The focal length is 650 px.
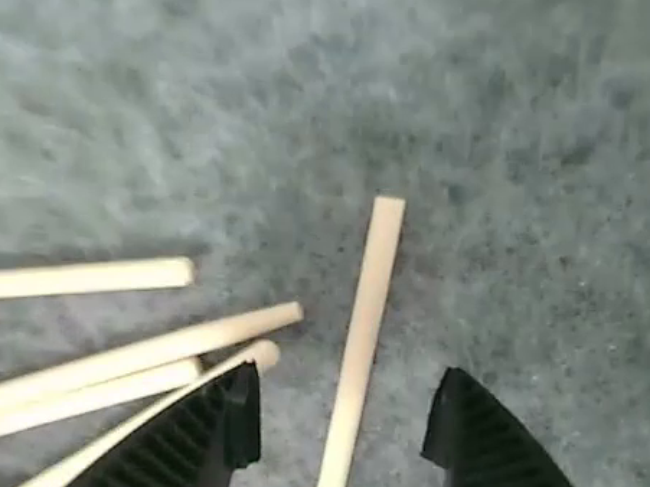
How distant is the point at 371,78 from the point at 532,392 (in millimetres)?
67

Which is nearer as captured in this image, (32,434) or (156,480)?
(156,480)

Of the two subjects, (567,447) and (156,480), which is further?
(567,447)

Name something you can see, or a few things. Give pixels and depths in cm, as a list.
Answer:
- loose chopstick (358,314): 12.8 cm

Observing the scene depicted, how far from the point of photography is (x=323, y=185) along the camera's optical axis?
126mm

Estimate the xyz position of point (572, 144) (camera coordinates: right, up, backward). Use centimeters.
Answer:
(4.4, 1.8, -12.0)

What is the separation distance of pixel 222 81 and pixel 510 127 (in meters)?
0.054

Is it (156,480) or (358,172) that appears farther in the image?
(358,172)

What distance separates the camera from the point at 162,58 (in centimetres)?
12.6

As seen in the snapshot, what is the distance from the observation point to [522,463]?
0.328 ft

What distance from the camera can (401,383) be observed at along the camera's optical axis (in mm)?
129

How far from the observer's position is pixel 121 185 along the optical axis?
130 millimetres

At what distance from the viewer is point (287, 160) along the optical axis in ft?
0.414

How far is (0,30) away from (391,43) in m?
0.076

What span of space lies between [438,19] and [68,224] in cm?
8.2

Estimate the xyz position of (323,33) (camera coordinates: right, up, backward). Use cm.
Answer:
(0.0, 3.9, -12.3)

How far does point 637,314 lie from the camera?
0.122 meters

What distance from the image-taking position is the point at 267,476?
135 mm
